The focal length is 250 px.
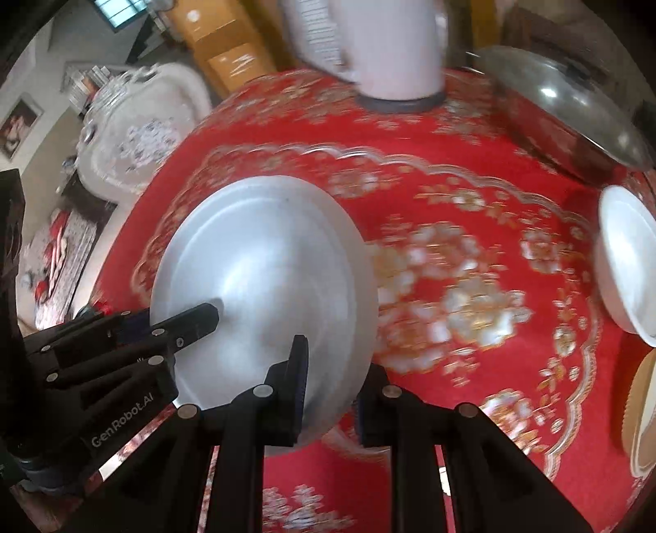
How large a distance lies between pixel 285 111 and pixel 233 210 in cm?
31.9

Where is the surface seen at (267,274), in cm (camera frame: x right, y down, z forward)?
(-3.3, -0.2, 14.3)

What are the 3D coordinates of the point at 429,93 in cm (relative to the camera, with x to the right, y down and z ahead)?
(13.5, -23.8, 24.1)

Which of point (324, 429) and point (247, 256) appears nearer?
point (324, 429)

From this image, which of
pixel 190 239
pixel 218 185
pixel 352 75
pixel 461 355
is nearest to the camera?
pixel 190 239

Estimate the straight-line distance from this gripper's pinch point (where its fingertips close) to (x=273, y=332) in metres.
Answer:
0.03

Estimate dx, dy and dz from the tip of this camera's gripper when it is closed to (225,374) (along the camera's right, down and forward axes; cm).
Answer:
(-6.2, 2.2, 0.9)

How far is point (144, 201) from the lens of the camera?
1.282 ft

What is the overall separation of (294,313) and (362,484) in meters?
0.14

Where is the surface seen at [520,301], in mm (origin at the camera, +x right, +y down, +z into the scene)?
(152, 19, 154)

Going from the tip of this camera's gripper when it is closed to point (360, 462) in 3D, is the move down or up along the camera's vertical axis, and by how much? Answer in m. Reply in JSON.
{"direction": "down", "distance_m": 0.098}

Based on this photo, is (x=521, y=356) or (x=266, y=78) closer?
(x=521, y=356)

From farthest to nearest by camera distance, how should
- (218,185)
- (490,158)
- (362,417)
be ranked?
(218,185) → (490,158) → (362,417)

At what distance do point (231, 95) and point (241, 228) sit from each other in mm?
568

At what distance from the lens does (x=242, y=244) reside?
139 mm

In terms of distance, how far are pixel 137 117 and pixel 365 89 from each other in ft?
2.26

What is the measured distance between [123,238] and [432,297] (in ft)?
1.70

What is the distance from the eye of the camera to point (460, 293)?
173 mm

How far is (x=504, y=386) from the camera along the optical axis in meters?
0.14

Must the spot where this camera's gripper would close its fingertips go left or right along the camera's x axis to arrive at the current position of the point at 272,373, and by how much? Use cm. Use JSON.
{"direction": "left", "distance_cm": 2.1}

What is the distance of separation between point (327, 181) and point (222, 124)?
32.5 centimetres

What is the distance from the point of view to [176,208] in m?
0.33

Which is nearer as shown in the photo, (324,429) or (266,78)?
(324,429)

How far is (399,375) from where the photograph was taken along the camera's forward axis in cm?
16.5

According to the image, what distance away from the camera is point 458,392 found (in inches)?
5.80

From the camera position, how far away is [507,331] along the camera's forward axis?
150 mm

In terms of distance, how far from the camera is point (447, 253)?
7.35 inches
